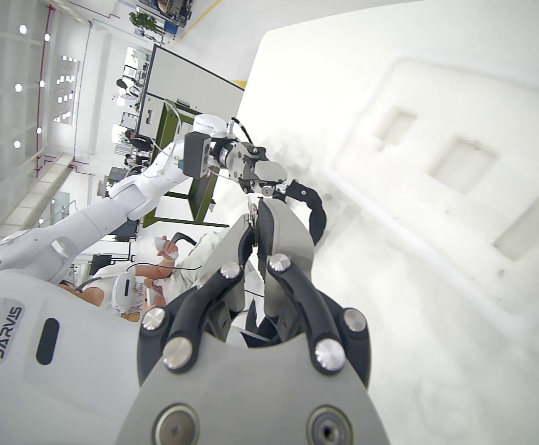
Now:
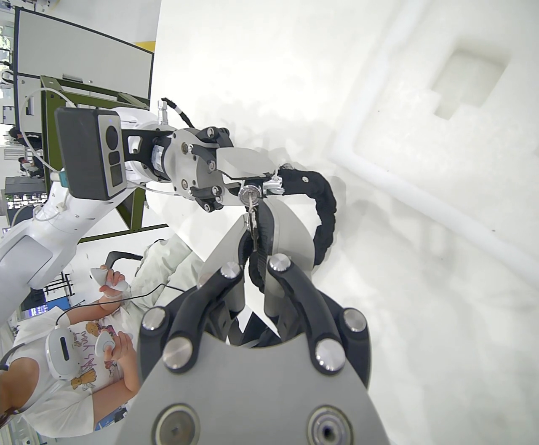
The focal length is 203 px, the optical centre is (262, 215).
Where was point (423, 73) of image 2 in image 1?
[371, 126]
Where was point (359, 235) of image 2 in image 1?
[337, 227]
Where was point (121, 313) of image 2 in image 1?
[170, 279]
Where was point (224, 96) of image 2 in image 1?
[276, 130]
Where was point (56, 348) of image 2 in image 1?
[121, 285]
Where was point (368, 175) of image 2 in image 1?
[337, 182]
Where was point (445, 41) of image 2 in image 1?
[385, 108]
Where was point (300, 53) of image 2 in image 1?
[322, 108]
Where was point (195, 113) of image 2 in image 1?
[257, 138]
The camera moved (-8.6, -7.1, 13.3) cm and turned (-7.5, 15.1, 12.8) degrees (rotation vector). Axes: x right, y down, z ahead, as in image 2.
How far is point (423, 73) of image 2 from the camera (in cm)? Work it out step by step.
Match in image 1: (371, 126)
Lens distortion: too large to triangulate
Depth ≈ 15.1 cm
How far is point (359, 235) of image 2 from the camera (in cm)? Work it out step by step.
Match in image 1: (337, 227)
Lens distortion: small
Corrected for the turn = (337, 227) rotated by (7.5, -15.1, -12.8) degrees = (279, 190)
Parallax in x = 279 - 359 = -80 px
Pixels from centre = 279 - 262 = 17 px
Depth = (focal length * move right - pixels from centre * move ahead) / parallax = (203 * (-8.6) - 17 * 13.3) / (-80) = (-1745.8 - 226.1) / (-80) = -1971.9 / (-80) = 24.6 cm
